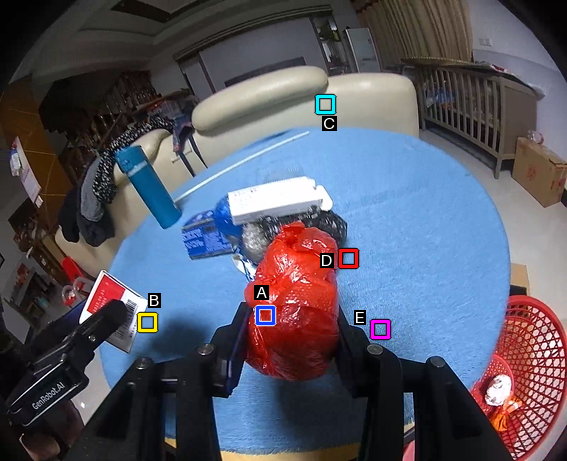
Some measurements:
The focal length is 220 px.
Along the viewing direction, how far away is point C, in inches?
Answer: About 25.2 inches
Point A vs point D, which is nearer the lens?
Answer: Point A
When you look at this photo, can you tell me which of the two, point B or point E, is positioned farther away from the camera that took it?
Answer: Point B
